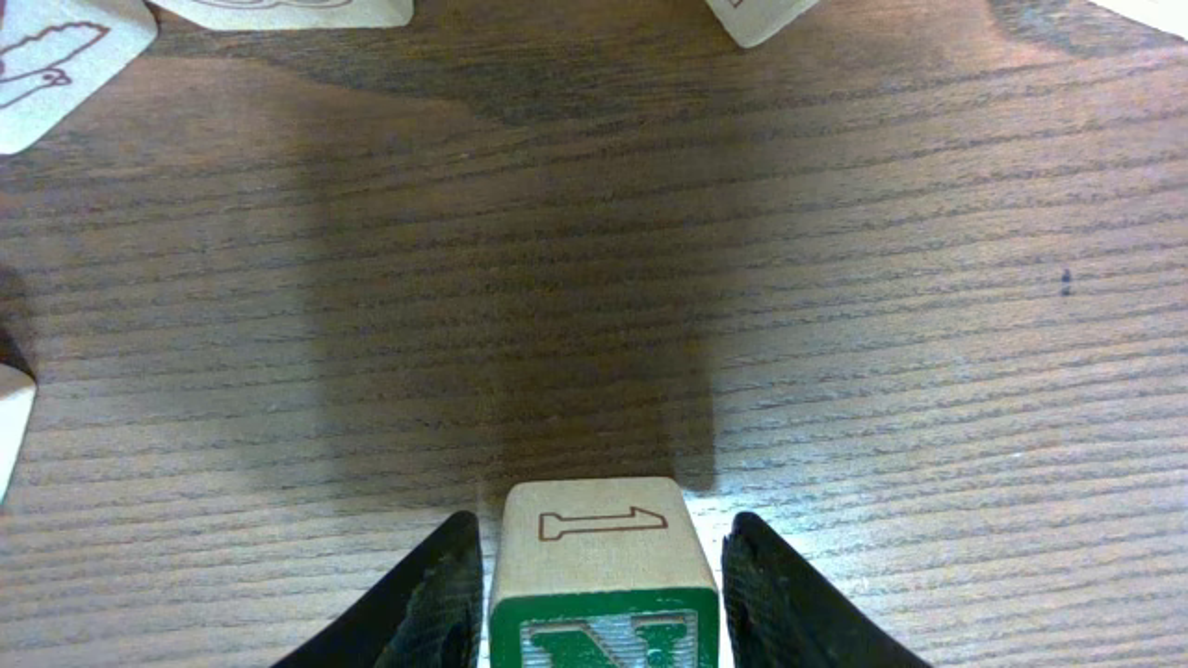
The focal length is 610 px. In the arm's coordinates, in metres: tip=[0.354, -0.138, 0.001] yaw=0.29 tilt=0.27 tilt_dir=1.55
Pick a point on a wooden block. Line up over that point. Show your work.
Wooden block: at (19, 388)
Where the gripper would land: (592, 548)
Error right in the picture: about -0.087 m
Error up in the picture: about 0.025 m
Picture right, in the arm's axes = (cos(yaw), sin(yaw)) = (cos(0.29), sin(0.29)) = (0.958, 0.286)
Picture up, in the arm's axes = (-sin(yaw), cos(yaw)) = (-0.286, 0.958)
Move = error right * picture right + error up * picture up = -0.087 * (0.958, 0.286) + 0.025 * (-0.286, 0.958) = (-0.090, -0.001) m
New position = tip + move = (0.354, -0.138) + (-0.090, -0.001) = (0.264, -0.139) m
Distance to move = sqrt((-0.090)^2 + (-0.001)^2) = 0.090 m
Lined up before moving (within 0.02 m)? 0.090 >= 0.02, so no
